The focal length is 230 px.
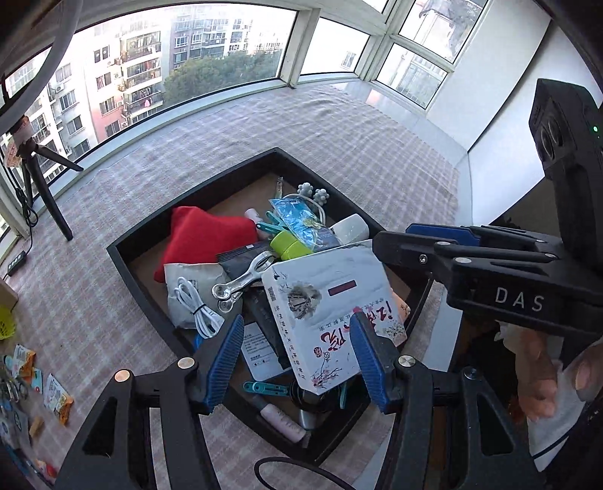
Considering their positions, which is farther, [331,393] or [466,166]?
[466,166]

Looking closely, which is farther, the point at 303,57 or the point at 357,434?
the point at 303,57

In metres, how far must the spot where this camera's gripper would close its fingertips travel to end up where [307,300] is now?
0.060

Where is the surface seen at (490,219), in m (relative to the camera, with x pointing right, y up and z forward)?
(0.543, 0.103, 0.479)

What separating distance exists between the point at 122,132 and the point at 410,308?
0.654 meters

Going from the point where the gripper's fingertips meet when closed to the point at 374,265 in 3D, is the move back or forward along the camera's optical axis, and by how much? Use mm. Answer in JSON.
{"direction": "forward", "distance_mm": 92}

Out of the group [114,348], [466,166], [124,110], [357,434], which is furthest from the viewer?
[466,166]

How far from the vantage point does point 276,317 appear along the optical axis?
0.188m

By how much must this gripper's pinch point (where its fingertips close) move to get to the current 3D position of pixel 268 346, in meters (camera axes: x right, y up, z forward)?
(-0.031, -0.063, 0.106)

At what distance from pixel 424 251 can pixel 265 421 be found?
0.218 m

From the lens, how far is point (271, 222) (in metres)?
0.349

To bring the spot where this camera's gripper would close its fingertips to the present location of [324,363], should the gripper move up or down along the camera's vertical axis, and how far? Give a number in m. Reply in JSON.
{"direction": "down", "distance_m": 0.056}

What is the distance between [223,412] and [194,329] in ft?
0.341

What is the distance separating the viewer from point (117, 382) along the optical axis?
0.178 feet

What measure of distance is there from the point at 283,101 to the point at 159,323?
0.662 meters

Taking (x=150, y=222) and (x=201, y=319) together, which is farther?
(x=150, y=222)

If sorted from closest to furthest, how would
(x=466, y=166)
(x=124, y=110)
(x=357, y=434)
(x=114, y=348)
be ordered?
(x=114, y=348) → (x=357, y=434) → (x=124, y=110) → (x=466, y=166)

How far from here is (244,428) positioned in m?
0.205

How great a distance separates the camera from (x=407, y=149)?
63.5 cm

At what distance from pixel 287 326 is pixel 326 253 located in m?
0.073

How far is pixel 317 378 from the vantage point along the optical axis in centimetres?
17.4

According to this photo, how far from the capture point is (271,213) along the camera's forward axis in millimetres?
313

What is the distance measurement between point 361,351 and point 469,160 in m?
1.249

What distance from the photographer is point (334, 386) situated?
176mm

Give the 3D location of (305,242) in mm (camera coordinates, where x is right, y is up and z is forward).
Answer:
(10, 17, 285)

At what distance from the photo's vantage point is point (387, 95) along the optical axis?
992mm

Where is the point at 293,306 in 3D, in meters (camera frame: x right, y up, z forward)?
(-0.003, -0.041, 0.185)
